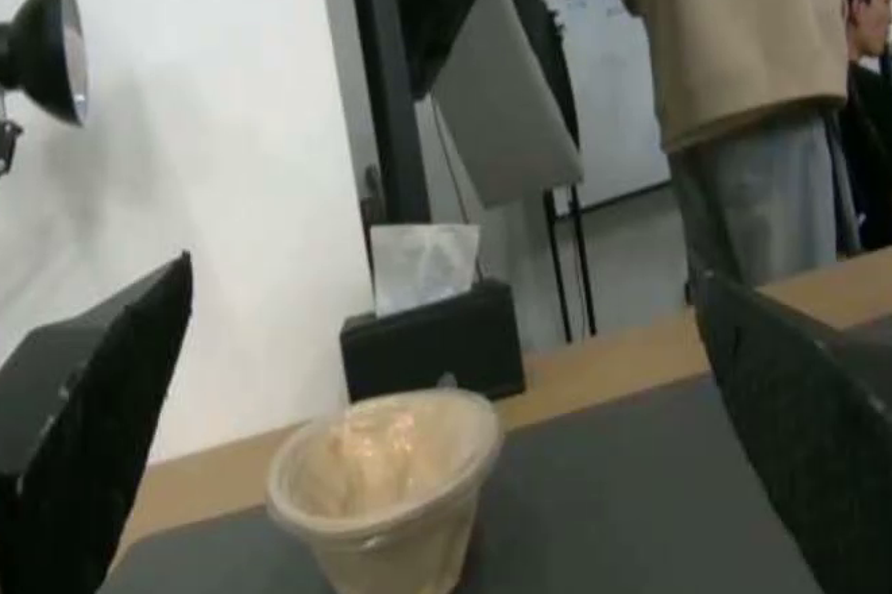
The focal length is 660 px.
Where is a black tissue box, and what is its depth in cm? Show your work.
Pixel: (462, 336)
Opposite edges: (343, 362), (518, 335)
Size in pixels = √((518 − 343)² + (362 − 335)²) = 177 px
Actual size ≈ 19.4 cm
Depth = focal length × actual size / size in pixels = 660 × 19.4 / 177 = 72.3 cm
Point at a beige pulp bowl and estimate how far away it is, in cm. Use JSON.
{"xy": [377, 481], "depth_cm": 48.5}
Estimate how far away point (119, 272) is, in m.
0.950
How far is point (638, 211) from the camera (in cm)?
302.5
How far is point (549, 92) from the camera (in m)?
1.868
